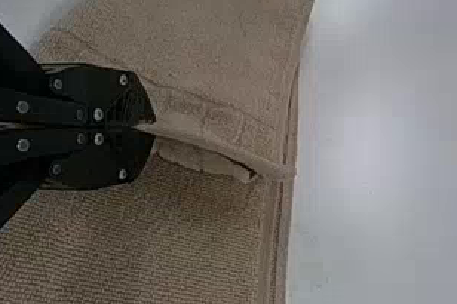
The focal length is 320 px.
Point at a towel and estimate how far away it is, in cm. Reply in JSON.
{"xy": [183, 20], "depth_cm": 28.1}
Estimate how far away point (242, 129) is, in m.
0.245
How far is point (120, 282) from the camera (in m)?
0.174
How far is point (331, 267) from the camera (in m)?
0.225
